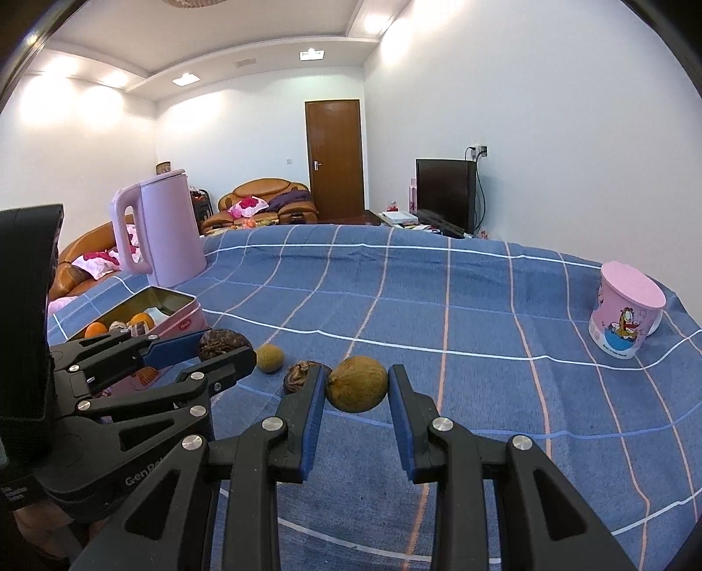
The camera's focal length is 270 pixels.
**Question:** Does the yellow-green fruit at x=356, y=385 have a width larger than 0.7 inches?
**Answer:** yes

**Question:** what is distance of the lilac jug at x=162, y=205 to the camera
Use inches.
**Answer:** It's 14.6 inches away.

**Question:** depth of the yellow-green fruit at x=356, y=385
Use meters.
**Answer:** Somewhere near 0.112 meters.

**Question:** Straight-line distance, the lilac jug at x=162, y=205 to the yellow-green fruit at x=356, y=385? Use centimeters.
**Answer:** Roughly 48.1 centimeters.

